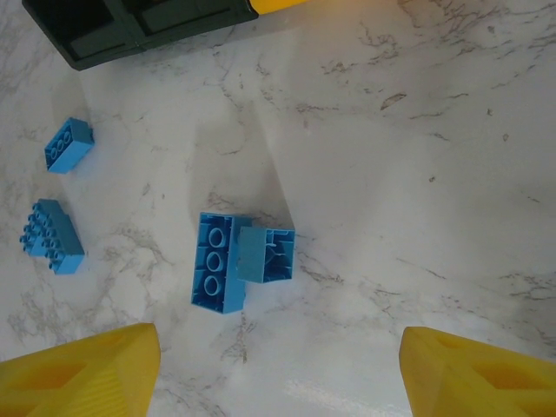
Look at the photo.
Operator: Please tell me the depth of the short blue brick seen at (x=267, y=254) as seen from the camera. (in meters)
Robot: 0.21
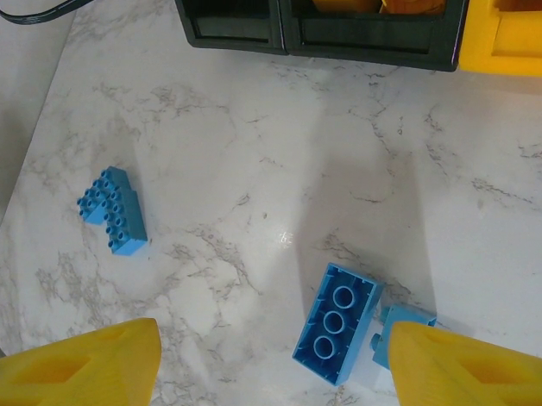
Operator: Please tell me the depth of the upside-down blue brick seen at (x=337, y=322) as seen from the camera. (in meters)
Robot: 0.20
